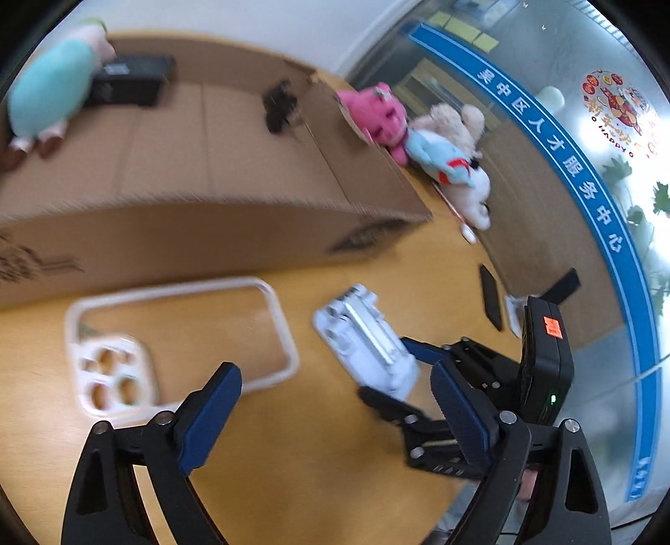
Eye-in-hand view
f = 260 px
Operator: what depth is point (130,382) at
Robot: 104 mm.
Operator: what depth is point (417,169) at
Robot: 615 mm.
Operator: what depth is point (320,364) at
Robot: 193 mm.
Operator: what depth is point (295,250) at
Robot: 181 mm.
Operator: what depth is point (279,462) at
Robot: 138 mm.
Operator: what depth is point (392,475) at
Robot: 177 mm.
